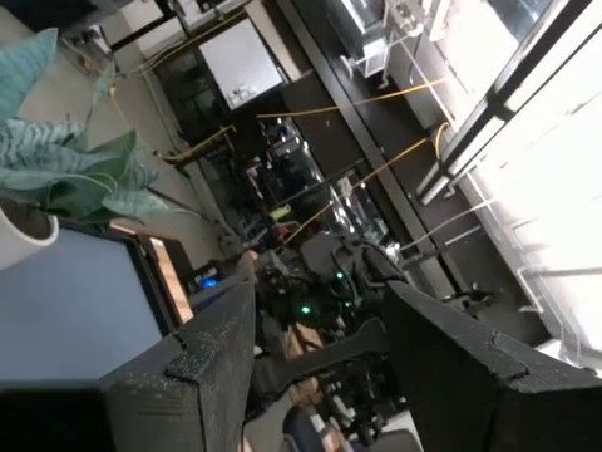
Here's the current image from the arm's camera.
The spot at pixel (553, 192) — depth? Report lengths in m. Around 3.47 m
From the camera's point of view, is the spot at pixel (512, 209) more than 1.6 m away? Yes
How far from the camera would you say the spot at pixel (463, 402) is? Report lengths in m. Around 0.07 m
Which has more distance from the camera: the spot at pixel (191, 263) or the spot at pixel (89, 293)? The spot at pixel (191, 263)
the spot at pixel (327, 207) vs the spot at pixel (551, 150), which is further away The spot at pixel (327, 207)
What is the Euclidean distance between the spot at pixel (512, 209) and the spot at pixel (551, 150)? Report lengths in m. Around 0.89 m
